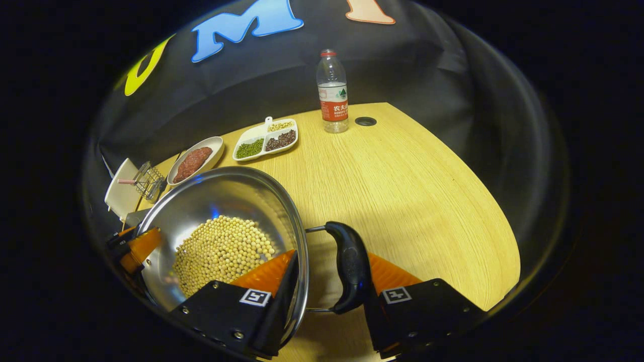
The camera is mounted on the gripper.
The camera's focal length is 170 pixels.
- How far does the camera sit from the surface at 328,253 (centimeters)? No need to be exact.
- I'd estimate 17 centimeters.
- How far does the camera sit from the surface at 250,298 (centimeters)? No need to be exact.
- I'd estimate 6 centimeters.
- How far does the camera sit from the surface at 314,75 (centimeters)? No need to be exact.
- I'd estimate 36 centimeters.
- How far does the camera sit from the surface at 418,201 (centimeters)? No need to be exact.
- I'd estimate 20 centimeters.
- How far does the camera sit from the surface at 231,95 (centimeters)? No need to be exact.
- I'd estimate 36 centimeters.
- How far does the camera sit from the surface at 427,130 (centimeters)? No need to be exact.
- I'd estimate 32 centimeters.
